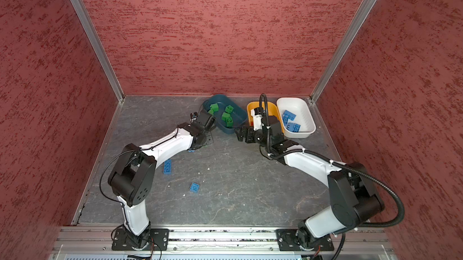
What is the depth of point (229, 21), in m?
0.90
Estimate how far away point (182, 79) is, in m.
1.18
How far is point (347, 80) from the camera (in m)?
0.98
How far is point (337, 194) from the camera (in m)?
0.47
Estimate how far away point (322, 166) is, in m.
0.52
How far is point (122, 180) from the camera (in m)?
0.50
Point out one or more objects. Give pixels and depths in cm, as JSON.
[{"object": "blue long brick", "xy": [194, 187], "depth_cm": 87.5}, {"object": "green brick", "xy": [225, 116], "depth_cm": 110.6}]
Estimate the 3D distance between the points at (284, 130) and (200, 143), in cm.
50.6
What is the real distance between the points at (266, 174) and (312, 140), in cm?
33.3
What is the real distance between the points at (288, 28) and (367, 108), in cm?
48.6
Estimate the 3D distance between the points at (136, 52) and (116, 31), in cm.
12.7
